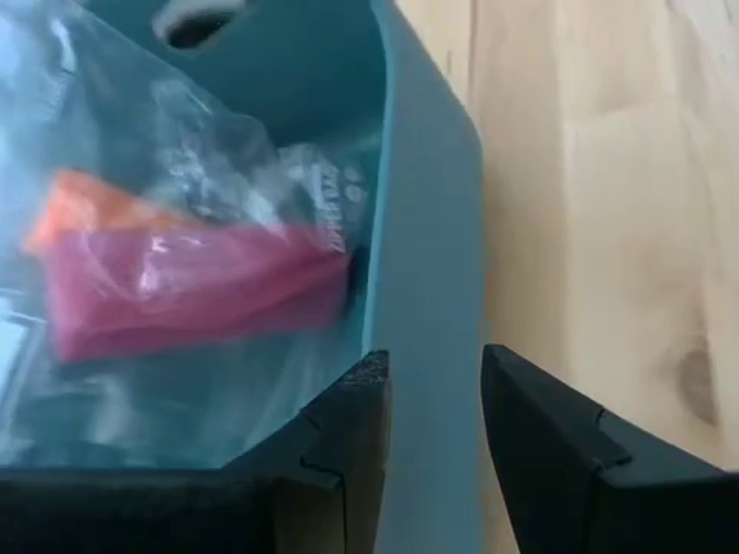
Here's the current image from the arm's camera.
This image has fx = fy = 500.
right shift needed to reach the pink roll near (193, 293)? No.
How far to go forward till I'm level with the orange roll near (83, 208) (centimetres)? I'd say 9 cm.
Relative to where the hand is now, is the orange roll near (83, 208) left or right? left
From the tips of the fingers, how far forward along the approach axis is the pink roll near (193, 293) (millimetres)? Close to 71 mm.
